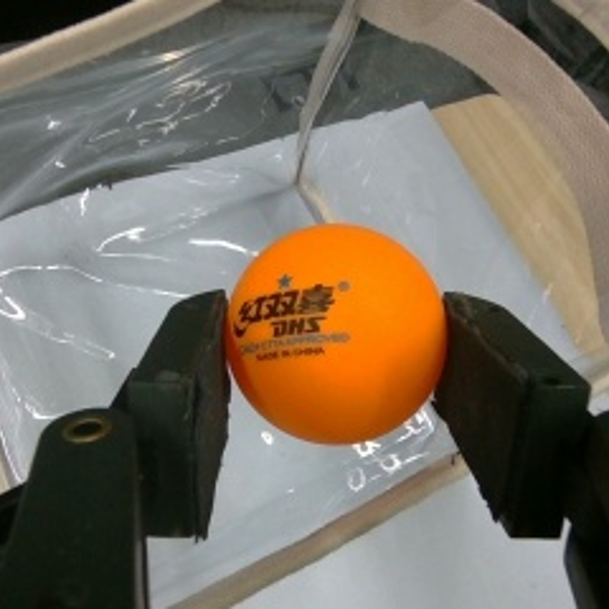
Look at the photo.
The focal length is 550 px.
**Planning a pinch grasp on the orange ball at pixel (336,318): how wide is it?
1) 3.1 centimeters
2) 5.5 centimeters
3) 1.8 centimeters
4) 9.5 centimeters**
1) 3.1 centimeters

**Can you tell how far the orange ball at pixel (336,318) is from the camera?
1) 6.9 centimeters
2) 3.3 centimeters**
1) 6.9 centimeters

